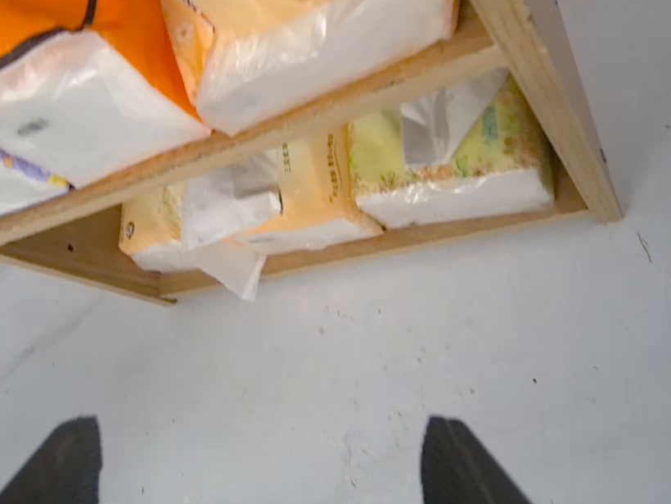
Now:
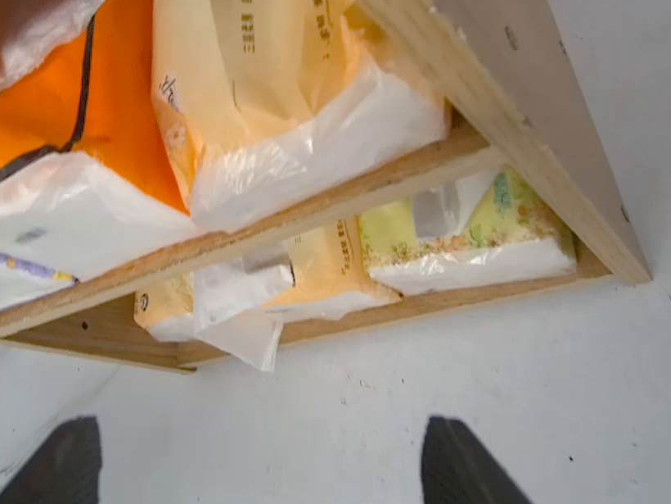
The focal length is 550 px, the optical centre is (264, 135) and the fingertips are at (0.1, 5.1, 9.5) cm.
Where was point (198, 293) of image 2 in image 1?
[186, 218]
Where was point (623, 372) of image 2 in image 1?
[589, 302]
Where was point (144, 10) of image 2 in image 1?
out of view
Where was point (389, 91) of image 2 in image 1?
out of view
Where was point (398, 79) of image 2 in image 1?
out of view
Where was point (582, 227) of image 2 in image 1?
[567, 150]
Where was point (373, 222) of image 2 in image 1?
[363, 151]
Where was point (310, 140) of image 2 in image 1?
[325, 23]
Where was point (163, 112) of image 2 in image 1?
[171, 10]
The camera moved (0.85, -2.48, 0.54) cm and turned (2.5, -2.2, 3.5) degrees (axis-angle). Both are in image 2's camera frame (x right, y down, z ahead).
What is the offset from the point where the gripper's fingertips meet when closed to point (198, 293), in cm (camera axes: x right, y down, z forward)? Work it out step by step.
Same point in image 1: (186, 218)
Lens distortion: small, but non-square pixels can throw off triangulation
Depth by eye ~ 32.5 cm
Right of the camera ~ -3.9 cm
Down from the camera ~ 8.7 cm
Offset = (right, down, depth) - fingertips = (-3.9, 8.7, 32.5) - (0.1, 5.1, 9.5) = (-4.0, 3.6, 23.0) cm
Would the fingertips close on that exact spot? no
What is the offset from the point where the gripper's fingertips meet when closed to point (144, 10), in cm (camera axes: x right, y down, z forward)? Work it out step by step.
Same point in image 1: out of view, so can't triangulate
Depth by eye ~ 21.7 cm
Right of the camera ~ -4.7 cm
Down from the camera ~ -4.6 cm
Offset = (right, down, depth) - fingertips = (-4.7, -4.6, 21.7) - (0.1, 5.1, 9.5) = (-4.8, -9.7, 12.2) cm
Would the fingertips close on that exact spot? no
